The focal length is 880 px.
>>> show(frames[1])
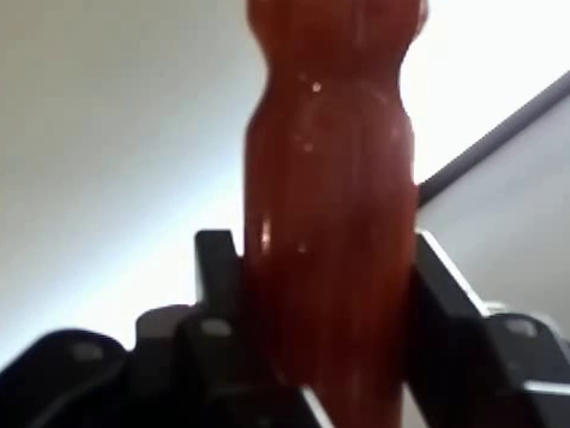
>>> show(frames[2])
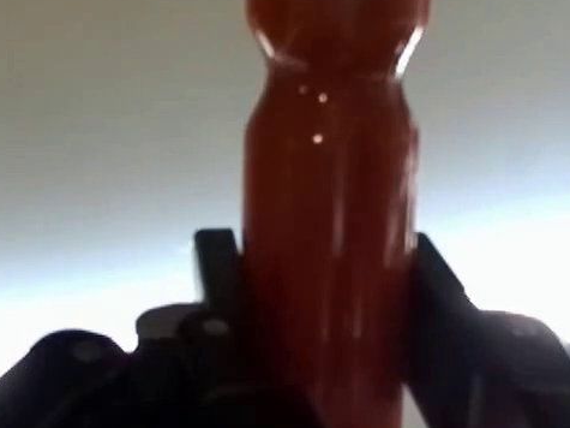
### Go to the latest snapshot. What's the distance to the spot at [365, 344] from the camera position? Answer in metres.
0.148

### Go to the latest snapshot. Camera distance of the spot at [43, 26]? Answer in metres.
0.458

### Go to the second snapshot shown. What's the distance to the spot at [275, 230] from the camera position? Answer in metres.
0.146

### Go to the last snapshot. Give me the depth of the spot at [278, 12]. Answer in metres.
0.142

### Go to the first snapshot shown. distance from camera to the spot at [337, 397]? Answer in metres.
0.145

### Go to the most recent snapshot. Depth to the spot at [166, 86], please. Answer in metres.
0.471

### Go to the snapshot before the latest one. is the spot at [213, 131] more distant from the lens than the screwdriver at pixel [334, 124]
Yes.

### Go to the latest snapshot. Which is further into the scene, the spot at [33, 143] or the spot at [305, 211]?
spot at [33, 143]

